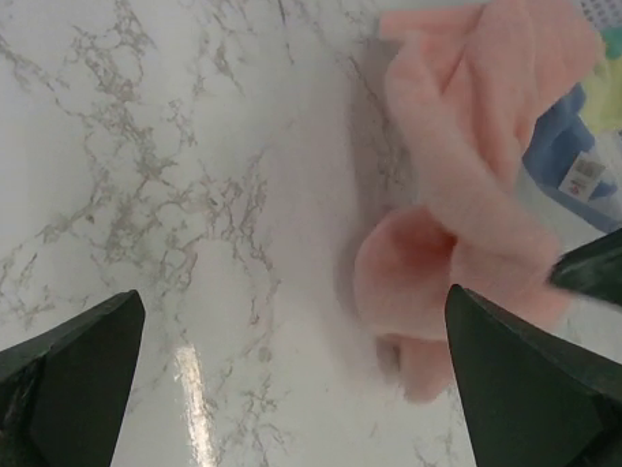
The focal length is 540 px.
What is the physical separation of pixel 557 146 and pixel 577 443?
0.563m

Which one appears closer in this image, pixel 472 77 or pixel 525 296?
pixel 525 296

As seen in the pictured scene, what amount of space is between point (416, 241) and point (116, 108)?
0.881 feet

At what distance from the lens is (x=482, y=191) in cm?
38.5

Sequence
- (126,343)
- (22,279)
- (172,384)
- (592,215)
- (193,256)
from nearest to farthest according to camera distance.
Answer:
(126,343) < (22,279) < (172,384) < (193,256) < (592,215)

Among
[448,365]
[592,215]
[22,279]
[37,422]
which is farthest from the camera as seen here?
[592,215]

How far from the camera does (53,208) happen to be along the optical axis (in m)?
0.387

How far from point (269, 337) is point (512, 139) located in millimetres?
268

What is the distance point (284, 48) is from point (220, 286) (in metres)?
0.239

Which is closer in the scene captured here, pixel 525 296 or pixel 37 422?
pixel 37 422

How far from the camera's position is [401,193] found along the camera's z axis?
1.816 ft

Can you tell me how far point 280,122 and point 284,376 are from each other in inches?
8.99

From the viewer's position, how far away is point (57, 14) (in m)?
0.414

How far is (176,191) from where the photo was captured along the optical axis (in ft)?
1.429

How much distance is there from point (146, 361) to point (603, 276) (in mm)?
309

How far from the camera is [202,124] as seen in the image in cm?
45.8

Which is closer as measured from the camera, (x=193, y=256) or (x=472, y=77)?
(x=193, y=256)

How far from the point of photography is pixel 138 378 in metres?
0.394

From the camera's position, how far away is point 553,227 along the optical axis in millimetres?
659

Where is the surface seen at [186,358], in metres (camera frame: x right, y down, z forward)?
(-0.098, 0.098, 0.414)

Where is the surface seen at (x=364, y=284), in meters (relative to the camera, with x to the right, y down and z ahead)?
(0.047, 0.045, 0.467)

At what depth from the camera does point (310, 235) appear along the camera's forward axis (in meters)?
0.490

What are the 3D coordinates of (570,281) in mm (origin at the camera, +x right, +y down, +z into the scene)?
(132, 25, 273)
